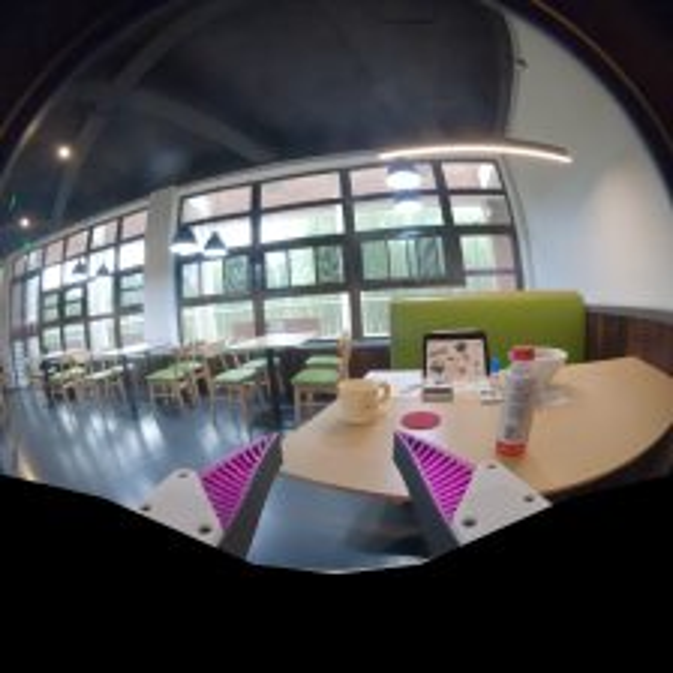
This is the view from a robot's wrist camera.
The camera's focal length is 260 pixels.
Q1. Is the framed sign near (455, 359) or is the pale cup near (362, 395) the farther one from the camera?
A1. The framed sign.

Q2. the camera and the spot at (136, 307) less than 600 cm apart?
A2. Yes.

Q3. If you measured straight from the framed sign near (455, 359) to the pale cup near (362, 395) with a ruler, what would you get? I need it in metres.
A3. 0.460 m.

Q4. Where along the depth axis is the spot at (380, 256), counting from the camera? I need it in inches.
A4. 107.5 in.

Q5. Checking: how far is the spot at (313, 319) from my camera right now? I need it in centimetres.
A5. 298.2 cm.

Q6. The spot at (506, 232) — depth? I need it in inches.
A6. 95.2 in.

